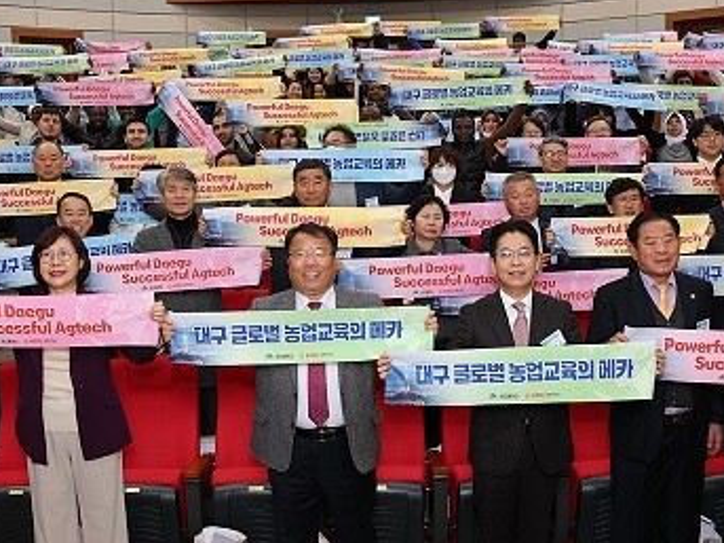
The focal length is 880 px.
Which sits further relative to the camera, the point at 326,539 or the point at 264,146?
the point at 264,146

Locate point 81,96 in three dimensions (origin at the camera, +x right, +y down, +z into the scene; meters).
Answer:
(-2.40, -1.50, 7.44)

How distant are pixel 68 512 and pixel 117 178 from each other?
327cm

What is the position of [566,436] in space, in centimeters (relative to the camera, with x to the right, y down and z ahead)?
(75, 60, 322)

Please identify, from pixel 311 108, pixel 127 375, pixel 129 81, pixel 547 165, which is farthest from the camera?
pixel 129 81

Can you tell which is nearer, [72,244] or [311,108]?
[72,244]

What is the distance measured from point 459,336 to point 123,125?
17.7 ft

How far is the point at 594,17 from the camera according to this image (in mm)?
15131

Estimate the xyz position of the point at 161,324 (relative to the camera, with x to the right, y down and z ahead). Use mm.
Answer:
(-743, 195, 3240)

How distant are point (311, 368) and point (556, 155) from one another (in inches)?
111

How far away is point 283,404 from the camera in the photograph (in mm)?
3187

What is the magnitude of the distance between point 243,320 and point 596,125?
157 inches

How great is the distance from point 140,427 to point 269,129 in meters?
3.69

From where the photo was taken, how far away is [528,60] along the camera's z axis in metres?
8.85

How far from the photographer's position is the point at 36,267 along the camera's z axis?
10.8 feet

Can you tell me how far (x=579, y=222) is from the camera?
14.7ft

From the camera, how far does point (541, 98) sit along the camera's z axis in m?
7.49

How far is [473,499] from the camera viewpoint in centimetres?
352

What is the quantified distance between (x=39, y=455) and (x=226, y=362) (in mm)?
762

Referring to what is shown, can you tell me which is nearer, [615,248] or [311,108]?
[615,248]

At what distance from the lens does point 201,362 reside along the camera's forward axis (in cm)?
330

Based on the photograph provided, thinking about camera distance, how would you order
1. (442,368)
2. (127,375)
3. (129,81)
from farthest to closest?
(129,81) > (127,375) > (442,368)

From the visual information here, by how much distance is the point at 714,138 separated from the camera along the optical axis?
5.60 metres
